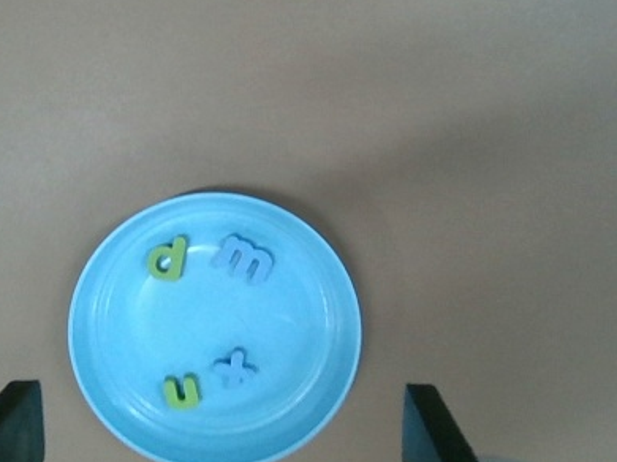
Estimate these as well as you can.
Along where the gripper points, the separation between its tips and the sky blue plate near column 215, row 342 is 27.2 centimeters.
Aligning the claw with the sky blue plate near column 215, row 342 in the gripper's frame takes 2.3 centimeters to the left and 7.4 centimeters down.
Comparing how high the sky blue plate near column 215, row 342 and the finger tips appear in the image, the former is higher.
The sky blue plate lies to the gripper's left.
